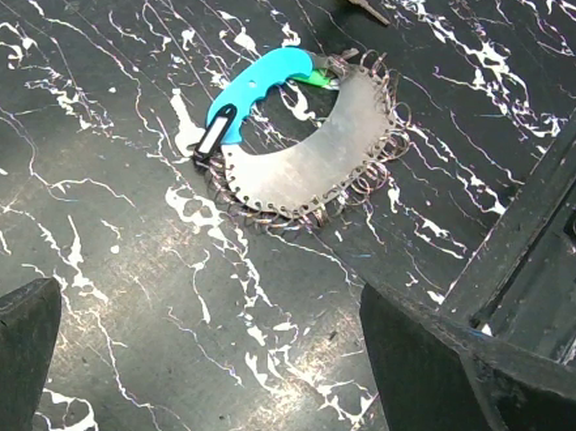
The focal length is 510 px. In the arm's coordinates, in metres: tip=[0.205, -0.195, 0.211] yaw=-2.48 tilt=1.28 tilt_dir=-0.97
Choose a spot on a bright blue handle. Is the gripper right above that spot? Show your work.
Bright blue handle: at (282, 63)
Going straight down, the gripper lands at: (150, 375)
Gap right in the picture ≈ 0.093 m
Gap up in the picture ≈ 0.246 m
Picture right, in the arm's axes = (cos(yaw), sin(yaw)) = (cos(-2.48), sin(-2.48)) = (-0.789, -0.614)
Picture up, in the arm's axes = (-sin(yaw), cos(yaw)) = (0.614, -0.789)
Move = gap right · picture right + gap up · picture up = 0.093 · (-0.789, -0.614) + 0.246 · (0.614, -0.789) = (0.078, -0.251) m
Goal = tip + move = (0.205, -0.195) + (0.078, -0.251) = (0.283, -0.446) m
Distance to move = √(0.078² + (-0.251)²) = 0.263 m
Lined up (within 0.02 m)? 0.263 ≥ 0.02, so no
